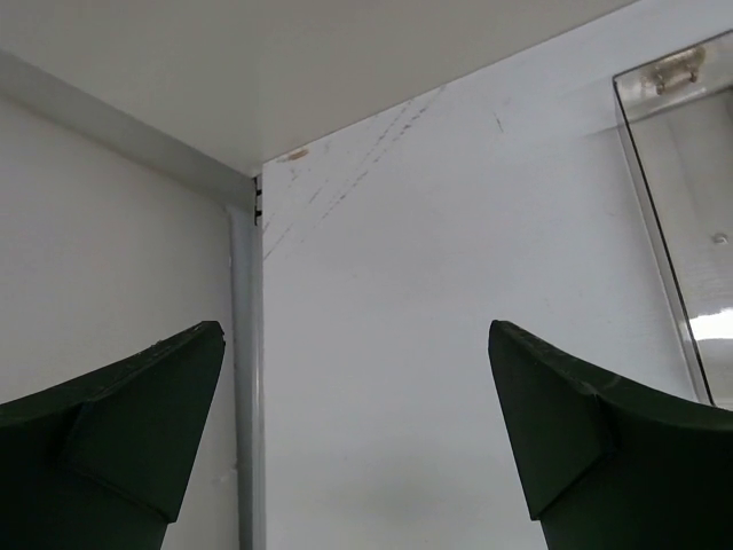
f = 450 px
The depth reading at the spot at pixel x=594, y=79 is 14.8 inches.
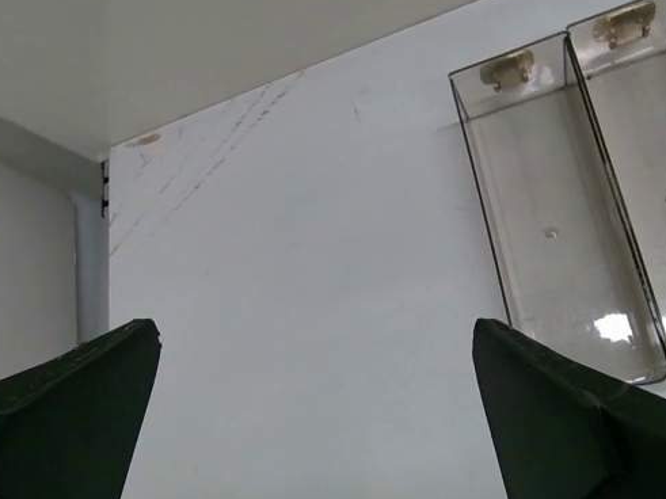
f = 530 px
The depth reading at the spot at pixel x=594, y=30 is 14.3 inches.
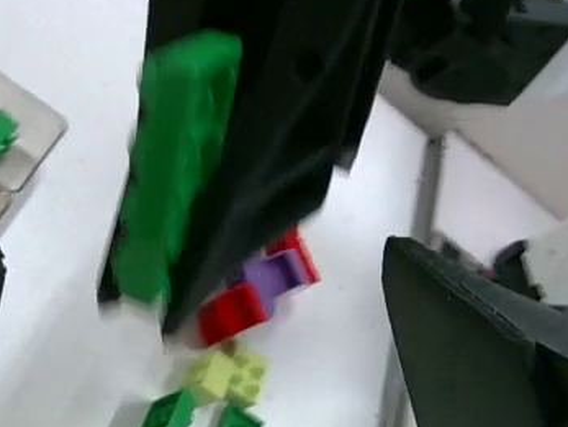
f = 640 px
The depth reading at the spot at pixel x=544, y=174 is 36.8 inches.
